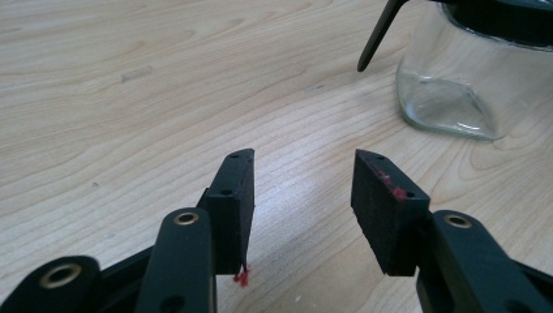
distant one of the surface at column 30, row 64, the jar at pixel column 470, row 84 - The surface at column 30, row 64
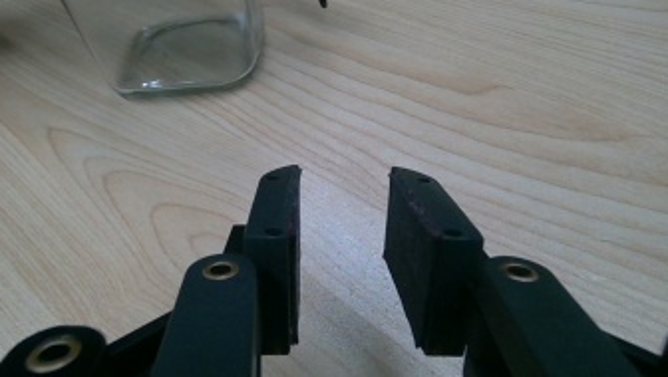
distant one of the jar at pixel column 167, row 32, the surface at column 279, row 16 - The surface at column 279, row 16
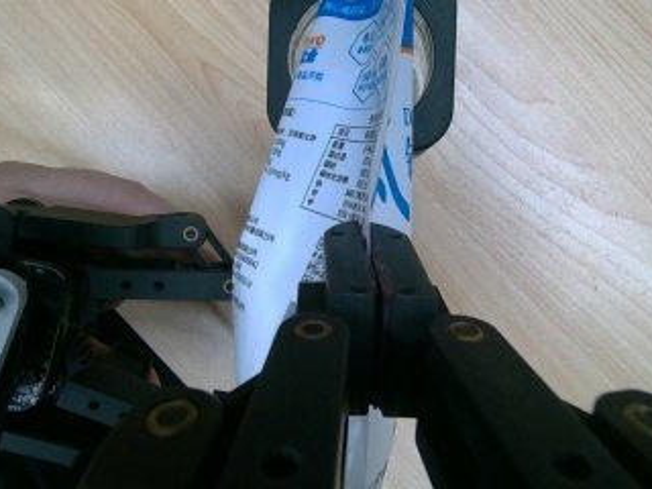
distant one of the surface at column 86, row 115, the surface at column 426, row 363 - The surface at column 86, row 115
